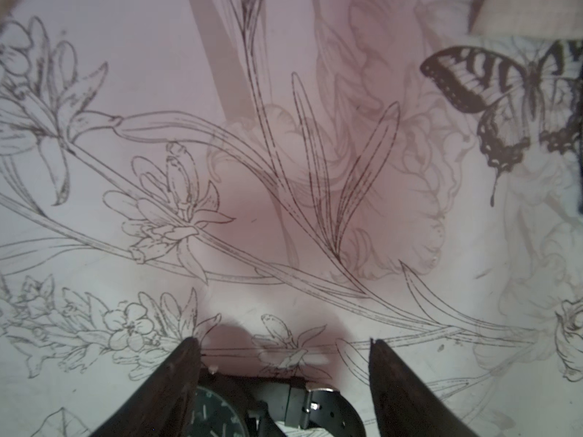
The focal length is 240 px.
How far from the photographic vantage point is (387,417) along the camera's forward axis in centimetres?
8.3

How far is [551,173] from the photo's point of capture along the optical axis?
113mm

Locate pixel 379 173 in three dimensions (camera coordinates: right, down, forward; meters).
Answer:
(0.036, -0.017, 0.102)

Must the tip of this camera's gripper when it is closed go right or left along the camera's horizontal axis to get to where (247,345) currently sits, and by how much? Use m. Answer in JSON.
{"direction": "left", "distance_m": 0.018}

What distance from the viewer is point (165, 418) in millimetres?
69

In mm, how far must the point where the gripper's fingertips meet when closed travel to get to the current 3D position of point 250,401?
23

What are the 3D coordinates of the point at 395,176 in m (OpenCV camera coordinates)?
(0.043, -0.017, 0.103)

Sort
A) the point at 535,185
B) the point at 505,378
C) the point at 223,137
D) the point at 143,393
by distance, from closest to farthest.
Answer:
the point at 143,393 < the point at 223,137 < the point at 535,185 < the point at 505,378

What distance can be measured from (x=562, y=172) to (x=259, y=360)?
0.519 ft

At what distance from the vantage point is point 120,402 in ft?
0.355

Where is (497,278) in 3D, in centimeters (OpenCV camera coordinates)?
(9.9, 2.7, 12.1)

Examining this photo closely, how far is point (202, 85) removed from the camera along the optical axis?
8.6 cm

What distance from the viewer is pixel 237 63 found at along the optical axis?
0.283ft

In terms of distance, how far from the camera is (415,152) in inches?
4.02

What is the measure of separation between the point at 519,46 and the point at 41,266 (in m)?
0.202

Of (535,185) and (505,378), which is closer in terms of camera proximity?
(535,185)

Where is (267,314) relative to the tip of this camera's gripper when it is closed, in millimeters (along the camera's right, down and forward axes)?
(-9, -10, 12)

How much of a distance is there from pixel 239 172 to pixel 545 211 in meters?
0.140

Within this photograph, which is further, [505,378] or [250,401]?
[505,378]

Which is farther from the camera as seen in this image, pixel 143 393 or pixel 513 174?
pixel 513 174

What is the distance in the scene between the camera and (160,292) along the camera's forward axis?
0.328ft

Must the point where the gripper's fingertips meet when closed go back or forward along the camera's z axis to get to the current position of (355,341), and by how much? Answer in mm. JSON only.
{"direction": "forward", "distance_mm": 22}

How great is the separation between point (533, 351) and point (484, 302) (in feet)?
0.147

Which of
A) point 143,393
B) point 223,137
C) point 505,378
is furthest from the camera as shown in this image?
point 505,378

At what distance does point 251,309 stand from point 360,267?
51 mm

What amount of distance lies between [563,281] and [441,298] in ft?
0.214

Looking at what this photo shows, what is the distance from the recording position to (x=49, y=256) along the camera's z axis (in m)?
0.091
